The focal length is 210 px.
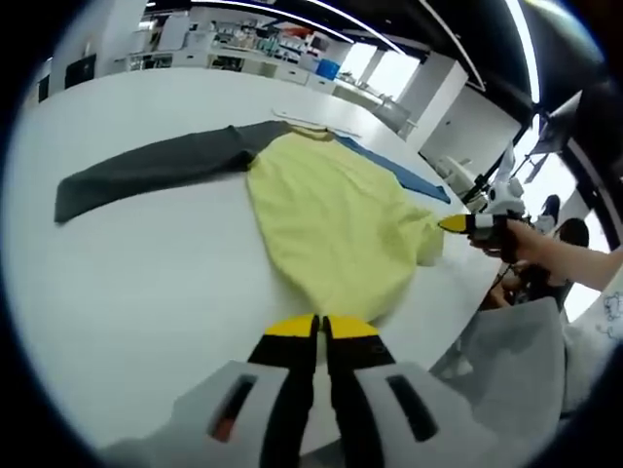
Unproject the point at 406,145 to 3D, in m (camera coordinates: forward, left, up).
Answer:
(0.896, -0.433, 0.416)

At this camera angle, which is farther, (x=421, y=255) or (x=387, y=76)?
(x=387, y=76)

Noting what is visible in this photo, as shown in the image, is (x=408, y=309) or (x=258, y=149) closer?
(x=408, y=309)

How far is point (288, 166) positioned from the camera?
1.004 feet

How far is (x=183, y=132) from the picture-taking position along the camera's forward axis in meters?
0.266

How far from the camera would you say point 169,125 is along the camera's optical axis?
263 millimetres

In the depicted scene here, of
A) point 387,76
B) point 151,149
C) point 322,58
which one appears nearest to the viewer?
point 151,149

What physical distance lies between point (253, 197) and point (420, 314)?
0.845 ft

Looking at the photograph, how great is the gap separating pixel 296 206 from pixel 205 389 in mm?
225

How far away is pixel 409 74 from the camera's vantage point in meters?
3.935

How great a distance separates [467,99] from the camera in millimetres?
3254

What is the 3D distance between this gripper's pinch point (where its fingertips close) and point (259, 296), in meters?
0.065

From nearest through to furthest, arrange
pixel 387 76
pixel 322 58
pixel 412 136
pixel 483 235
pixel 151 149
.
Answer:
pixel 151 149, pixel 483 235, pixel 322 58, pixel 412 136, pixel 387 76

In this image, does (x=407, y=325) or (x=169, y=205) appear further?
(x=407, y=325)

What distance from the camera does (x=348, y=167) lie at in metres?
0.393

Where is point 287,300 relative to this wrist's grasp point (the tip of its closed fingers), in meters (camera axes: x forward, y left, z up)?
(0.051, 0.026, -0.013)

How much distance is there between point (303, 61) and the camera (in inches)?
89.13

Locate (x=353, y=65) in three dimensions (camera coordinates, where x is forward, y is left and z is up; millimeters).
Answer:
(5076, -1130, 5351)

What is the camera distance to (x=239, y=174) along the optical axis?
256 millimetres

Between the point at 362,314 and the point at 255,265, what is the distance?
0.359 ft

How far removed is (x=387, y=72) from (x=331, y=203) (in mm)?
6401

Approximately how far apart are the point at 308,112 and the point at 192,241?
21.55 inches

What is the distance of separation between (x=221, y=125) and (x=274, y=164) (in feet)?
0.525

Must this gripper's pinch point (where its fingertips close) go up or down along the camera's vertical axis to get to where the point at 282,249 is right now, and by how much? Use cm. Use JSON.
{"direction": "up", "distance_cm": 3.1}

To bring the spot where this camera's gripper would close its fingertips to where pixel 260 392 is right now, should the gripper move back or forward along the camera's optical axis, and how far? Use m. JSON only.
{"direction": "back", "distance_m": 0.078}

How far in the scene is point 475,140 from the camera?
3.413 metres

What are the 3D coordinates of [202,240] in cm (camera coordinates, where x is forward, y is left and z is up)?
(17.5, 11.2, -1.0)
